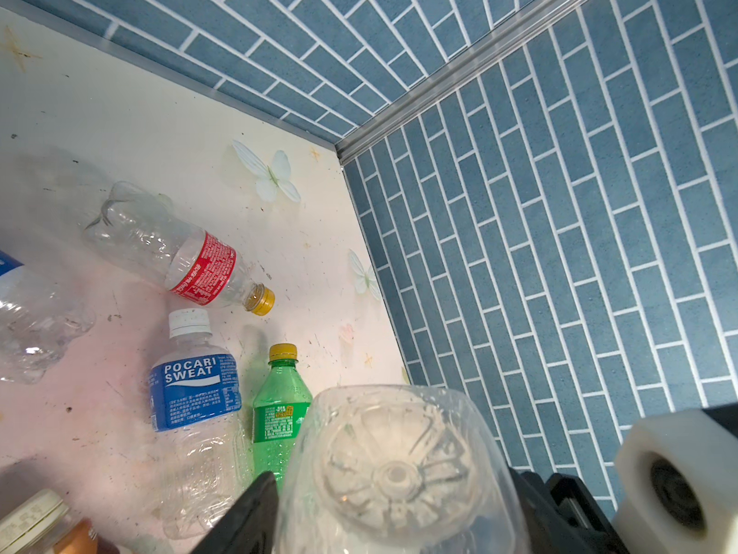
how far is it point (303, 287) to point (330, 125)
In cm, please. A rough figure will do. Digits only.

35

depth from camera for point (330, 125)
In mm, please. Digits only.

648

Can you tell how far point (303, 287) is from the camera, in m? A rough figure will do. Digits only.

0.46

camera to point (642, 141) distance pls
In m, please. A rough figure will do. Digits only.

0.48

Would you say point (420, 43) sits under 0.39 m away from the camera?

no

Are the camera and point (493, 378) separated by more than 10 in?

yes

